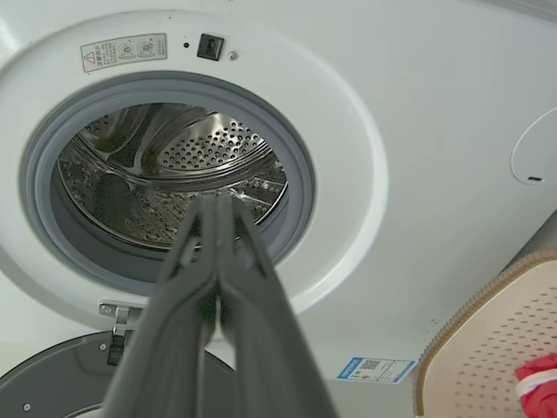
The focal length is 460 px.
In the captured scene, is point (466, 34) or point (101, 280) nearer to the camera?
point (466, 34)

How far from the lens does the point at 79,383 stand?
0.57 m

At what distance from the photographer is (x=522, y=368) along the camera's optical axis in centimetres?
60.6

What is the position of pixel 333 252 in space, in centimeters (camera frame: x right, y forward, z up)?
(6.8, 62.2, -5.6)

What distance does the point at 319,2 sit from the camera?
0.39 m

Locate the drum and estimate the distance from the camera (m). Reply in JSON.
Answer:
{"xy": [176, 170], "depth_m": 0.956}

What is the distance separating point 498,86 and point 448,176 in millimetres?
111

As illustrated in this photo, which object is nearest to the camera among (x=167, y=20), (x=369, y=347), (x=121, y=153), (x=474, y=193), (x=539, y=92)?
(x=167, y=20)

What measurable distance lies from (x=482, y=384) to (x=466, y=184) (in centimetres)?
26.0

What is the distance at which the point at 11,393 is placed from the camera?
542mm

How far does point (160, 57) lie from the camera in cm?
41.5

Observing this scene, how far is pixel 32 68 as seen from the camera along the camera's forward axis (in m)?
0.40

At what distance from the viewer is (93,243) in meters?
0.60

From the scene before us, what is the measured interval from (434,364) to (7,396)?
0.53 m

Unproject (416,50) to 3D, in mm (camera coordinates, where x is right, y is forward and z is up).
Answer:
(123, 432, 144)

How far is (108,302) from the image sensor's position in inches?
25.18

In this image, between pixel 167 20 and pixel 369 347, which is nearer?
pixel 167 20

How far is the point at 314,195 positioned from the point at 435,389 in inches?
11.27
